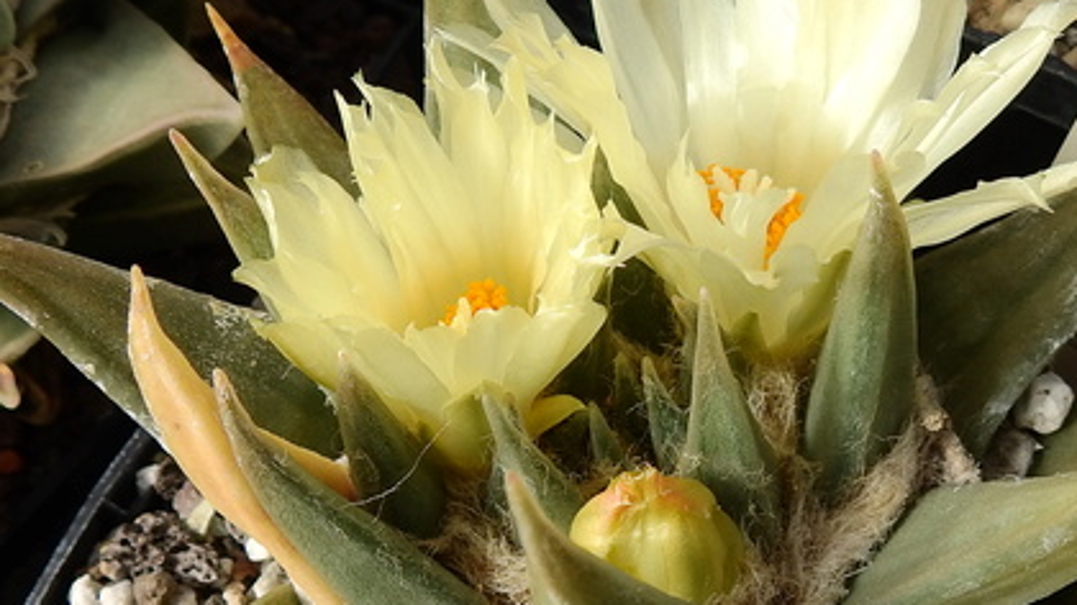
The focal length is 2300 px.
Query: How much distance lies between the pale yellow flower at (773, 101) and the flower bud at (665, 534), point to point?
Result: about 1.6 inches
